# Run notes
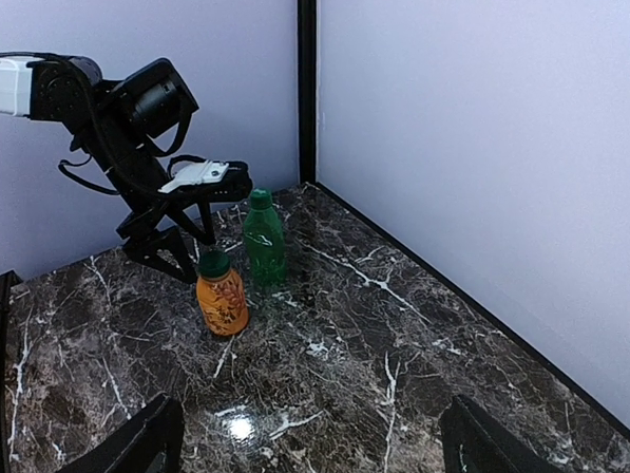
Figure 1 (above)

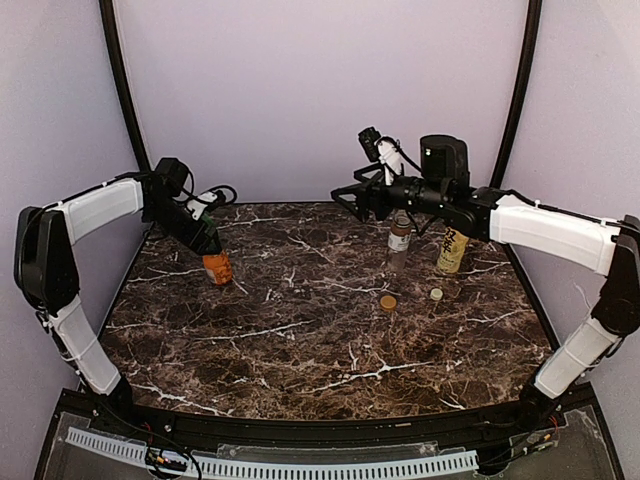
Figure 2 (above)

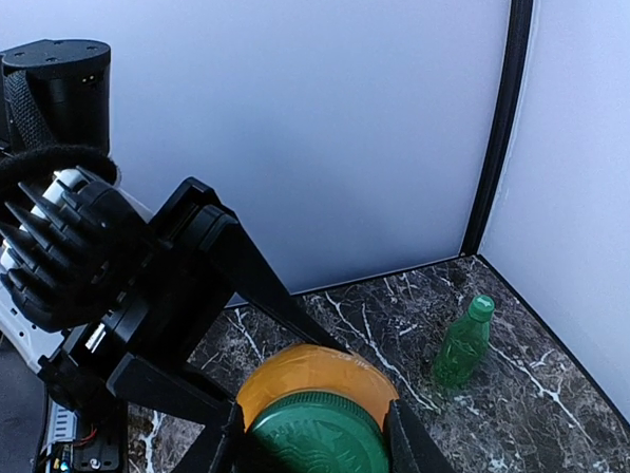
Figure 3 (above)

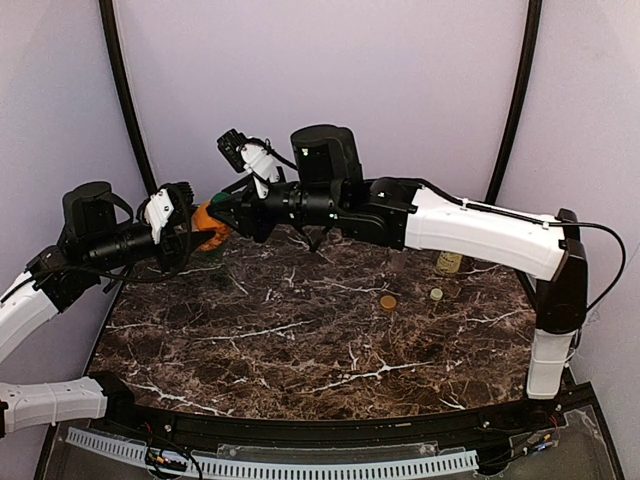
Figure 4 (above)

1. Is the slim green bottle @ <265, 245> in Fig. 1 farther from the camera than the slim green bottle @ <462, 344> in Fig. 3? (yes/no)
yes
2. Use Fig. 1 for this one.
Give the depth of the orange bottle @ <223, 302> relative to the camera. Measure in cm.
roughly 44.6 centimetres
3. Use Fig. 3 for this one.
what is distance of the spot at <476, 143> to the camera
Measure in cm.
roughly 64.1 centimetres
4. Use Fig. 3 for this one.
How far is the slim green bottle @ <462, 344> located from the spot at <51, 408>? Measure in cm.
roughly 59.9 centimetres
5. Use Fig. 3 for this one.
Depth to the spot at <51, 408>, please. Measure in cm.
roughly 40.1 centimetres
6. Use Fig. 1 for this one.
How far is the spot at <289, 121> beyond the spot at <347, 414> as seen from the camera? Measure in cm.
roughly 40.1 centimetres
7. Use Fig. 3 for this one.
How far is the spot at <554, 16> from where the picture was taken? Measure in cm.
roughly 44.1 centimetres
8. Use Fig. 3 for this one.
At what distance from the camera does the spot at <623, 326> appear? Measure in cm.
roughly 42.1 centimetres
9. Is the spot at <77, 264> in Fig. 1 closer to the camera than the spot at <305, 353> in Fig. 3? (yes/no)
no
